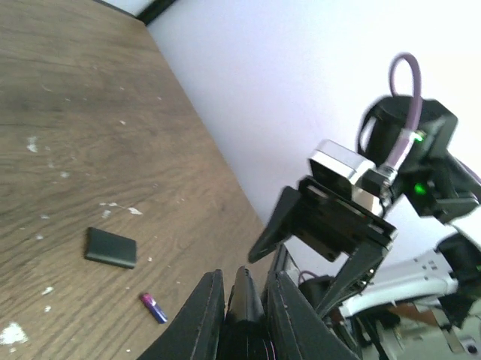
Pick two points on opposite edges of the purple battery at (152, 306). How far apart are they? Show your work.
Real size ~ 4.6 cm
Endpoints: (143, 294), (165, 322)
Size in the image = sqrt((165 - 143)**2 + (322 - 294)**2) = 36 px
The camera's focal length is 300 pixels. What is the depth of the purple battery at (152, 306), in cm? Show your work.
Distance from the camera = focal length * real size / size in the image = 300 * 4.6 / 36 = 38.3 cm
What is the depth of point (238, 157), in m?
0.84
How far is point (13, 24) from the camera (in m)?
0.39
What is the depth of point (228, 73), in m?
0.79
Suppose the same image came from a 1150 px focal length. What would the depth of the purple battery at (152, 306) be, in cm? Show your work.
Distance from the camera = focal length * real size / size in the image = 1150 * 4.6 / 36 = 146.9 cm
